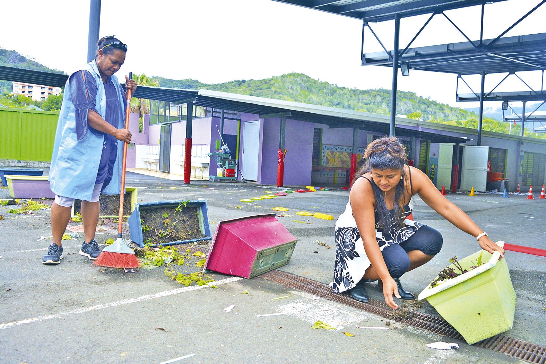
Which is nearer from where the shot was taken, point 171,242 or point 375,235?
point 375,235

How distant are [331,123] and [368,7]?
630cm

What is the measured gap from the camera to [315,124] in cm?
2141

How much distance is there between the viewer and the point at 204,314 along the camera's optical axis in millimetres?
2908

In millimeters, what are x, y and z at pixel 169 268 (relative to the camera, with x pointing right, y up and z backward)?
(-1038, -866, -4086)

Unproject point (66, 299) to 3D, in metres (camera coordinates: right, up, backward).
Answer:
(-1.53, -0.87, -3.03)

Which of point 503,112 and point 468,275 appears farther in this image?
point 503,112

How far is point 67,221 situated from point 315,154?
18.5 meters

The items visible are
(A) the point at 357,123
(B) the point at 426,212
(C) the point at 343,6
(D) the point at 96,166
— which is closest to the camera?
(D) the point at 96,166

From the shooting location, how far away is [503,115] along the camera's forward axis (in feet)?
107

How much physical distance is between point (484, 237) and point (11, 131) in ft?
56.1

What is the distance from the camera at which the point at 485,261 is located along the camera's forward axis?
3129 millimetres

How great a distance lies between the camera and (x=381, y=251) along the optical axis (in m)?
3.21

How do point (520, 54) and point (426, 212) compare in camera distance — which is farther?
point (520, 54)

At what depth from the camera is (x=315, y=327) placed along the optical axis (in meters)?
2.77

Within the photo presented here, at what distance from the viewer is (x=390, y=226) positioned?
328cm

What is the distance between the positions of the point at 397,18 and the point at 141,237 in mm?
13937

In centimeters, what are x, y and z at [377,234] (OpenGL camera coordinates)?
(85, -42, -330)

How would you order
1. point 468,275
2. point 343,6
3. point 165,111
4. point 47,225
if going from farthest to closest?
point 165,111, point 343,6, point 47,225, point 468,275

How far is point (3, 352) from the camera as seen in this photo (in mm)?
2154

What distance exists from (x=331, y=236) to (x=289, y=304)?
11.0 feet

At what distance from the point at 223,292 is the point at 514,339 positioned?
2.15 meters

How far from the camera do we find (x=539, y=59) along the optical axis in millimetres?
17641
